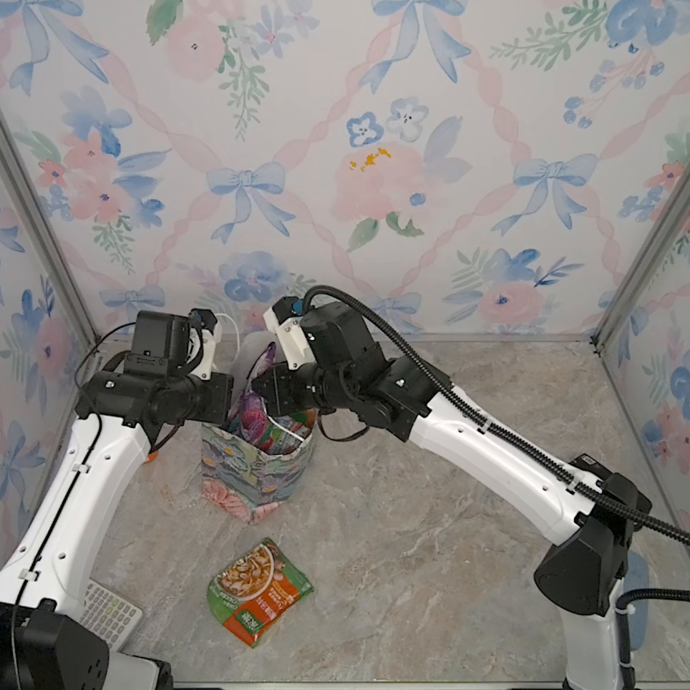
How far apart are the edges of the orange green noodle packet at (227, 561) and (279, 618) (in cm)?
12.7
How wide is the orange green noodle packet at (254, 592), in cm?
13.6
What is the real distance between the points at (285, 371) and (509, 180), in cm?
62.1
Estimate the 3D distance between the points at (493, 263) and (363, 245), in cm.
27.8
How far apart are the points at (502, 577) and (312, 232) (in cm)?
72.3
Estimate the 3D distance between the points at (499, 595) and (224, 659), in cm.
44.6
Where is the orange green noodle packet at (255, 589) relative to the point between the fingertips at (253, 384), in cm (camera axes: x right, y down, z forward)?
-0.9, 32.8, 10.3
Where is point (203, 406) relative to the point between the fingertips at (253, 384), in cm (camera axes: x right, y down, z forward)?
-5.5, 3.0, -7.1
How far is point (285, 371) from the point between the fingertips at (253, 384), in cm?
10.5
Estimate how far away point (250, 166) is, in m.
0.964
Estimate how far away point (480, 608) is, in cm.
85.6
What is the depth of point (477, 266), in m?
1.128
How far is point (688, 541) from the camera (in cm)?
42.8
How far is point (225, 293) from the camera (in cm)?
118.1
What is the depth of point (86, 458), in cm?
48.3
